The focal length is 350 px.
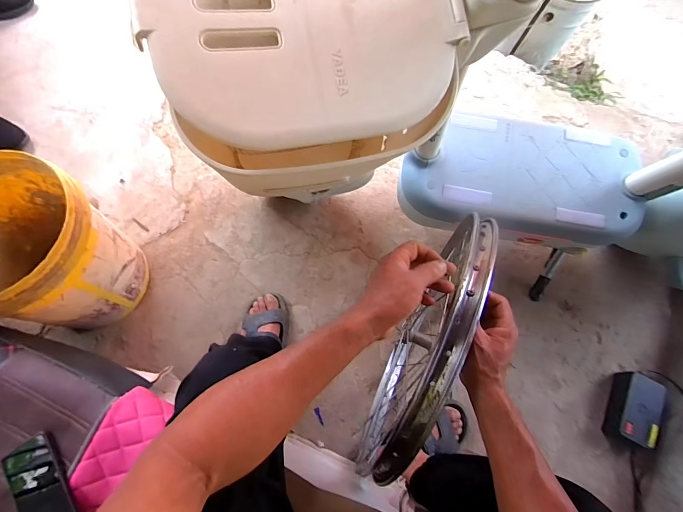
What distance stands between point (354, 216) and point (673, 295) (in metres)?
0.951

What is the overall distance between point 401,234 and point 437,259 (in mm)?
588

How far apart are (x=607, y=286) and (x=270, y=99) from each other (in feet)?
3.630

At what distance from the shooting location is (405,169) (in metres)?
0.770

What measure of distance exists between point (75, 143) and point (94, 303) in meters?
0.601

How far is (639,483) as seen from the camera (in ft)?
2.831

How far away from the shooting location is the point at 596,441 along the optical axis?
896 mm

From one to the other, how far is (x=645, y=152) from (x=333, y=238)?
3.535 feet

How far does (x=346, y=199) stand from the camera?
1039 mm

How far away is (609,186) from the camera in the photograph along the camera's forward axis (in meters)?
0.764

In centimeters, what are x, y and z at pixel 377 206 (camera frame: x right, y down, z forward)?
(10.5, -14.8, 105.2)

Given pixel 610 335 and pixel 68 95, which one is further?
pixel 68 95

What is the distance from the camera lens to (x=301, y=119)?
1.094 feet

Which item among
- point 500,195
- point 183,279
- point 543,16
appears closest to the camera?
point 500,195

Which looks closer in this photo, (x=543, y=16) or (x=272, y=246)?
(x=272, y=246)

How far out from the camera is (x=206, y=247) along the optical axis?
3.201 feet

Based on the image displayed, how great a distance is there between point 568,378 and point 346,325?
86.4 cm

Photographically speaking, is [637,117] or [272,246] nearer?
[272,246]

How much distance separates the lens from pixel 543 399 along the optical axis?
3.047ft

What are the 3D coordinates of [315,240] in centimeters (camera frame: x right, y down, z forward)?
(-7.7, -4.3, 99.4)

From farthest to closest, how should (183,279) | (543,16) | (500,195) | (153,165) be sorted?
(543,16)
(153,165)
(183,279)
(500,195)

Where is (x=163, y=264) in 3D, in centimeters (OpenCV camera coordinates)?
(-49.3, 2.4, 95.3)

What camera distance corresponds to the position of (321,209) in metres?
1.025
